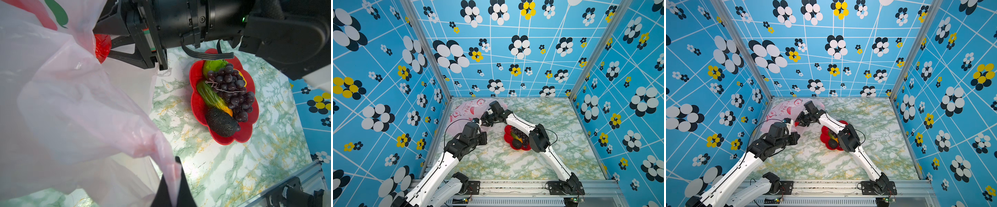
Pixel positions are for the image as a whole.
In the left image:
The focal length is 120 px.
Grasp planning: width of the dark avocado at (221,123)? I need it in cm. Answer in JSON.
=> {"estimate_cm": 5.3}
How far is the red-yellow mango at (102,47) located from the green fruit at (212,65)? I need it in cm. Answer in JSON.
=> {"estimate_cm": 25.4}
